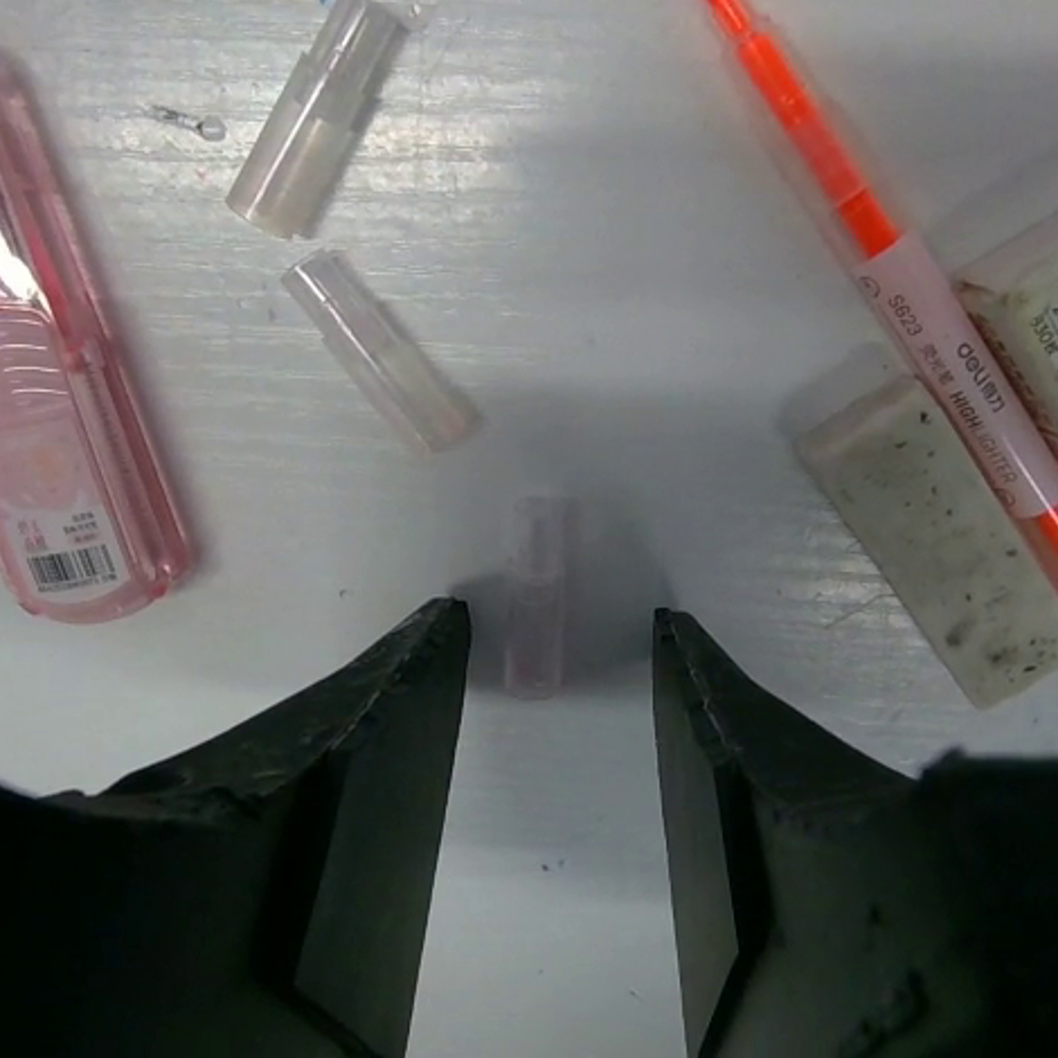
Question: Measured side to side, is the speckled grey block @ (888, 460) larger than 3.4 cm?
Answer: no

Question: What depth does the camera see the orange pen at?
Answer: approx. 12.5 cm

